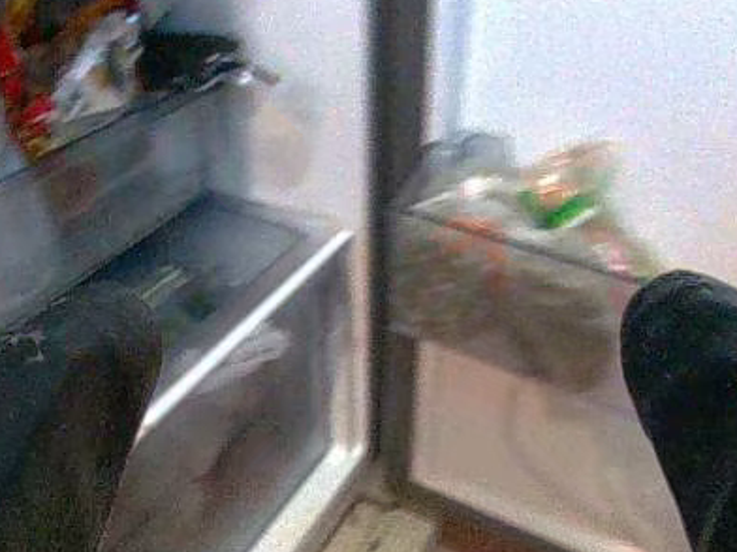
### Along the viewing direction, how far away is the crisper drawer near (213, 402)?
The distance from the camera to the crisper drawer near (213, 402) is 52.3 centimetres.

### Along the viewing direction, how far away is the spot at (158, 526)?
The distance from the camera to the spot at (158, 526) is 52.9 centimetres.

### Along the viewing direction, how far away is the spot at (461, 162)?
The distance from the camera to the spot at (461, 162) is 48.6 centimetres.

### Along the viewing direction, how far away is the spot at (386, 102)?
The distance from the camera to the spot at (386, 102) is 53.6 centimetres.

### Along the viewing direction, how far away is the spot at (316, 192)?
The distance from the camera to the spot at (316, 192) is 61.4 centimetres.

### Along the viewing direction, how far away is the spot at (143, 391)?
The distance from the camera to the spot at (143, 391) is 9.4 centimetres.

